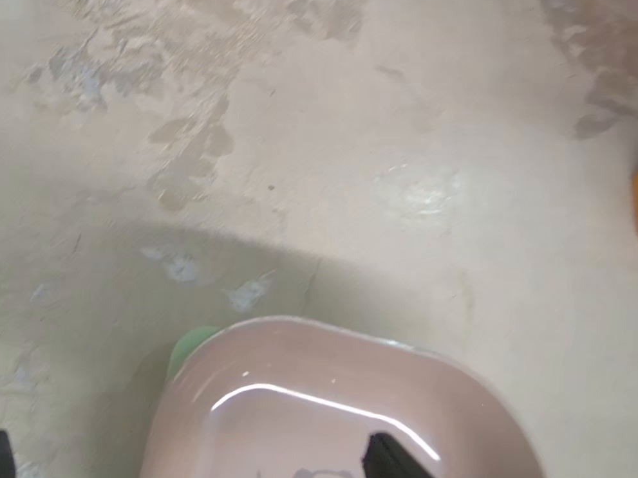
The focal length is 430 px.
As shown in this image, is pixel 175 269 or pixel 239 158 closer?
pixel 175 269

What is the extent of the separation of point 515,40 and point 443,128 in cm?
9.0

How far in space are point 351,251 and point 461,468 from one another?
102 millimetres

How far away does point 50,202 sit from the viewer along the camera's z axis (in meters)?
0.199

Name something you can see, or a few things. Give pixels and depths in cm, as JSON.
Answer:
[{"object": "pink panda tray", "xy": [333, 404], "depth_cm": 21.7}]

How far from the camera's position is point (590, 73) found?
34.7 centimetres

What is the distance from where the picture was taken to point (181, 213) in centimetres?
22.4

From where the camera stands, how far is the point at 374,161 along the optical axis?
273 mm

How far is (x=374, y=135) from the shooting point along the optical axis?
10.93 inches

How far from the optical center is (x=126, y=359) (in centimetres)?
19.8

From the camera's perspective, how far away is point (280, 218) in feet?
0.799

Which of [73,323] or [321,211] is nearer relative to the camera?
[73,323]

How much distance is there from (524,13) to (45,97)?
32.5cm

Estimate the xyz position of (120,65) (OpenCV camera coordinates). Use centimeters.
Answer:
(-11.5, -9.6, 22.9)

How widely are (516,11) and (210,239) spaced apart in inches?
10.46

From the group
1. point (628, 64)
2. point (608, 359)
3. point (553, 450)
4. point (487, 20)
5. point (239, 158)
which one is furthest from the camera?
point (628, 64)

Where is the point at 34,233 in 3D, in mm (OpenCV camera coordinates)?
(-145, -2, 193)

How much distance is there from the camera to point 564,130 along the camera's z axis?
327 mm
